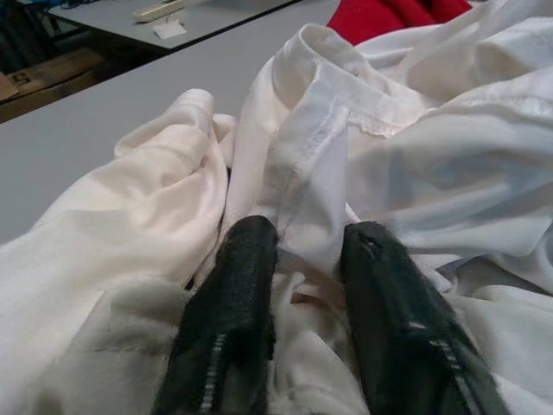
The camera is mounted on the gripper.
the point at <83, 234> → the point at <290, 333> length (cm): 7
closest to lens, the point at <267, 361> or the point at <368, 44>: point at <267, 361>
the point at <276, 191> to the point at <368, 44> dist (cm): 11
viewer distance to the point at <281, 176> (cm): 9
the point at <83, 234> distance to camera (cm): 10
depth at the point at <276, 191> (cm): 9
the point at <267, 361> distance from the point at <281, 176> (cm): 4
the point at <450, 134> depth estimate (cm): 9
